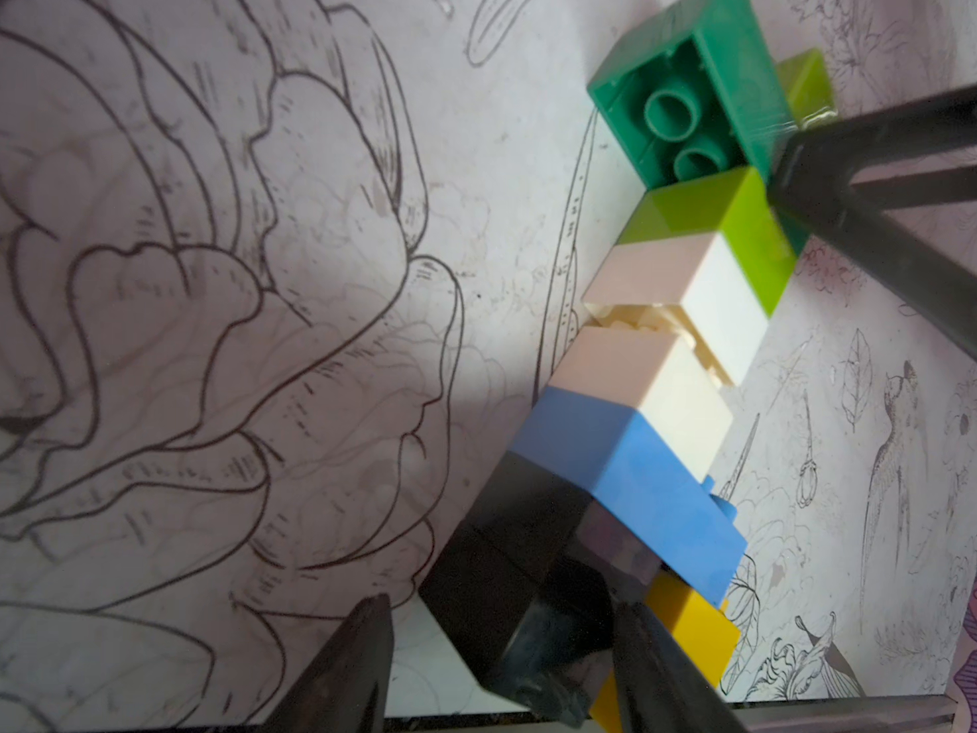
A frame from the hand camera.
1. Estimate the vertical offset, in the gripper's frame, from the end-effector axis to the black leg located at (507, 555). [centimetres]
up 1.2 cm
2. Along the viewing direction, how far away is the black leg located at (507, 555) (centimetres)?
9.7 cm
